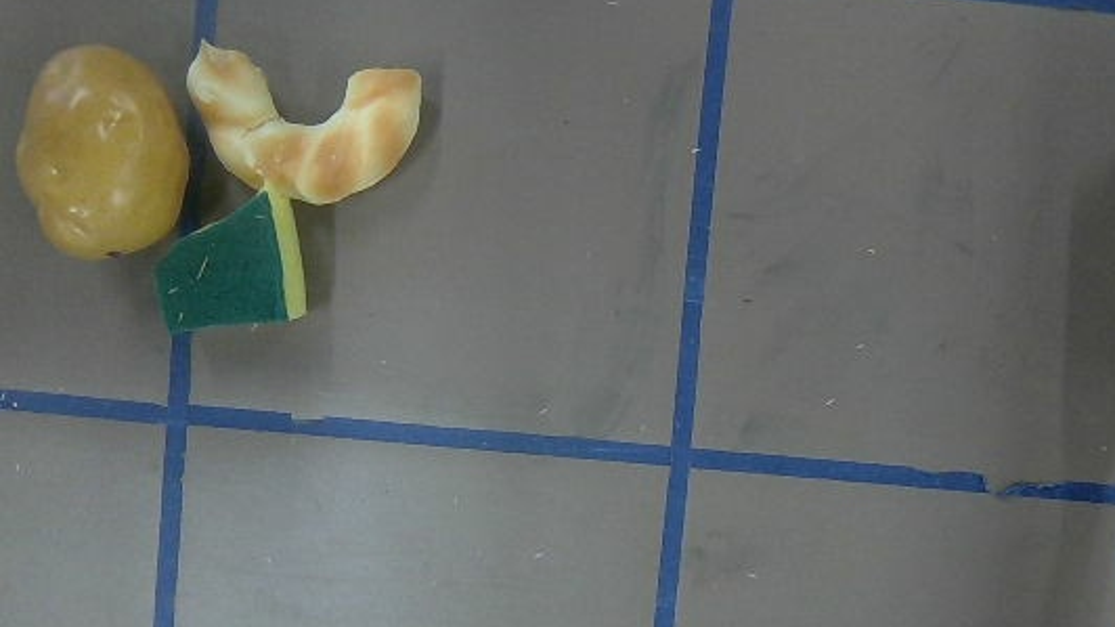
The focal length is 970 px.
At what distance from the camera does the green-and-yellow sponge appear? Reply in plain English.
=> The camera is 43.6 centimetres from the green-and-yellow sponge.
At what distance from the camera does the golden croissant appear? Reply in plain English.
=> The camera is 43.9 centimetres from the golden croissant.
Before I do anything, I need to know how wide the green-and-yellow sponge is. Reply in plain English.
=> The green-and-yellow sponge: about 6.3 centimetres.
Any idea how far the golden croissant @ (319, 166) is from the green-and-yellow sponge @ (235, 269)? Reply in plain English.
=> Around 5.9 centimetres, point to point.
